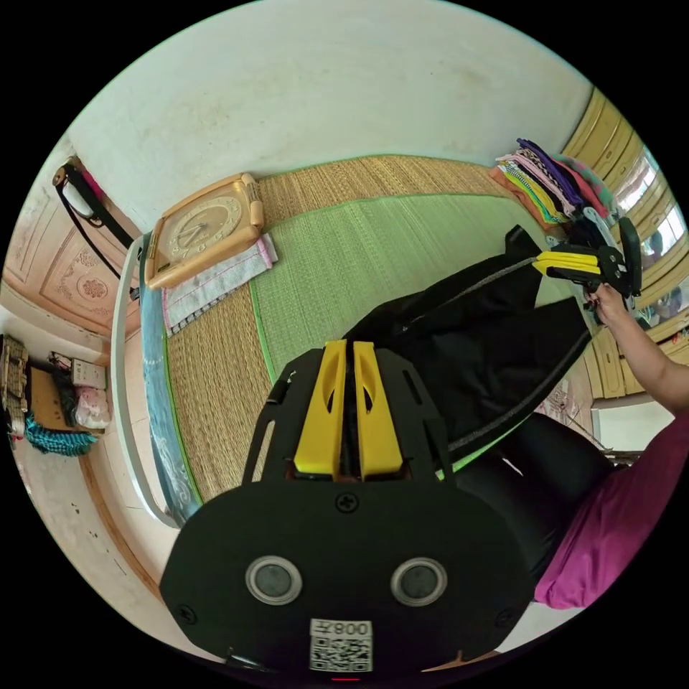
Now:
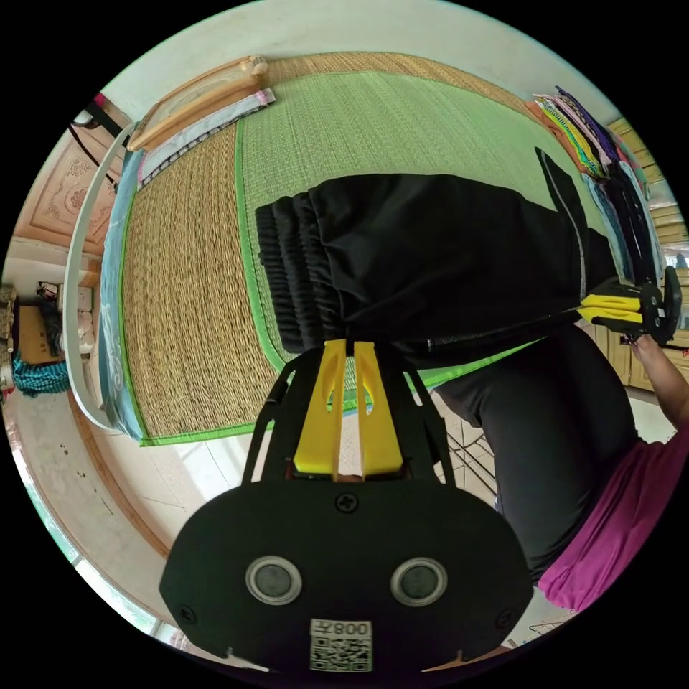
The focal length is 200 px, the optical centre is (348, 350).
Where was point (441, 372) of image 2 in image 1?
hidden
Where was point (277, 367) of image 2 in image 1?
hidden
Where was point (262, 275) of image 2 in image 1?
hidden
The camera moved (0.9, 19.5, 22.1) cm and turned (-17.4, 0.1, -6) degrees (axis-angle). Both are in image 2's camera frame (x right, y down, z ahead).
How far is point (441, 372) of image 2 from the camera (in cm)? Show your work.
Same point in image 1: hidden, so can't triangulate
Estimated depth ≈ 30.9 cm
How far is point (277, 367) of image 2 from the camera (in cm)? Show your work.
Same point in image 1: hidden, so can't triangulate
Estimated depth ≈ 30.9 cm
